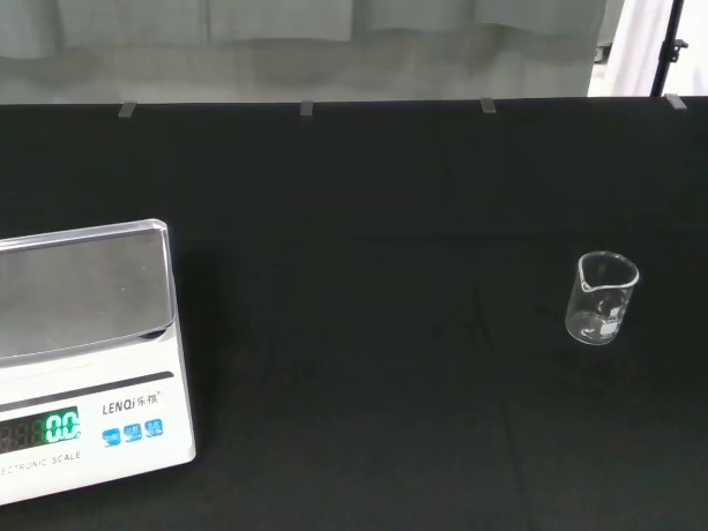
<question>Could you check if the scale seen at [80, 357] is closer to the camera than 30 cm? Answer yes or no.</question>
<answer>No</answer>
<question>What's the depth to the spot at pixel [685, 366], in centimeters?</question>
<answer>66.1 cm, roughly.</answer>
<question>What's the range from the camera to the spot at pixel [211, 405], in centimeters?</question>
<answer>The camera is 62.7 cm from the spot at pixel [211, 405].</answer>
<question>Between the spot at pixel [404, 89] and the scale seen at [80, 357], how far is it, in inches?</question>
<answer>Around 39.1 in, point to point.</answer>
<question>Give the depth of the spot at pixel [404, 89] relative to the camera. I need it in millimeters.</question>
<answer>I'd estimate 1416 mm.</answer>
